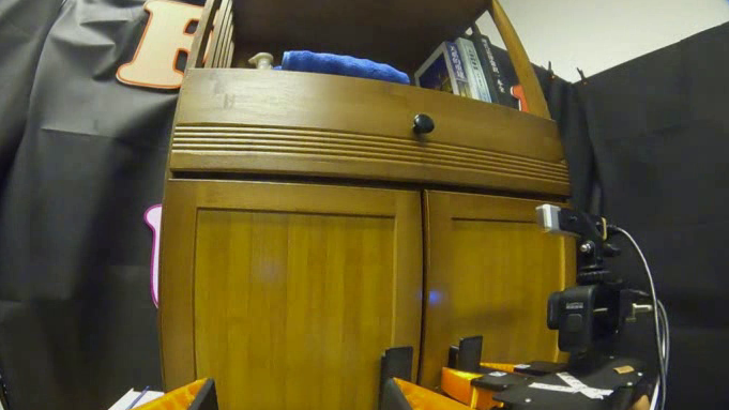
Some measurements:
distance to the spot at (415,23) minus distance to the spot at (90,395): 32.0cm
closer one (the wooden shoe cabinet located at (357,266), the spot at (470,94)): the wooden shoe cabinet located at (357,266)
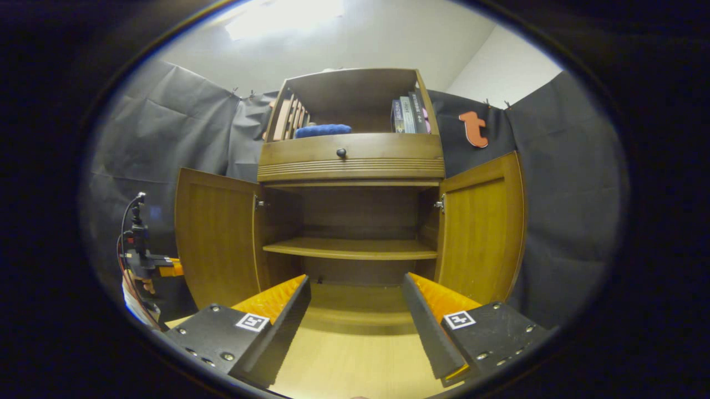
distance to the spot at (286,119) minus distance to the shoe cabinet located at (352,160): 20.4cm
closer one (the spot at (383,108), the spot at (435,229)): the spot at (435,229)
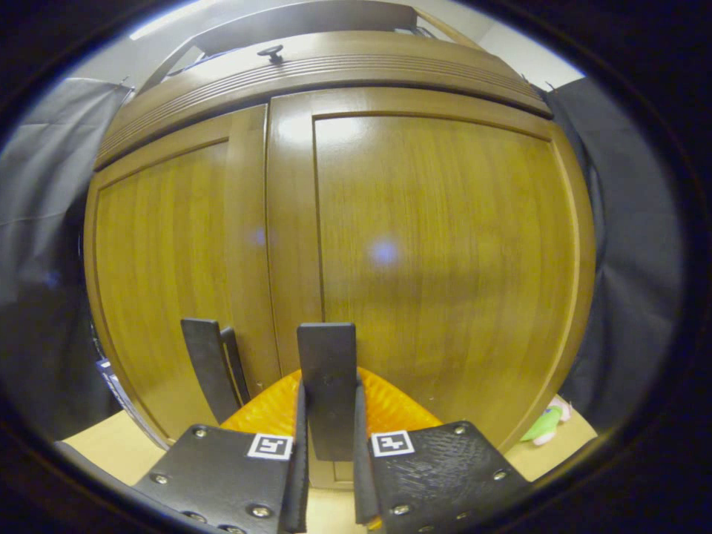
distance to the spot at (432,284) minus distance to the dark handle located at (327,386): 3.4cm
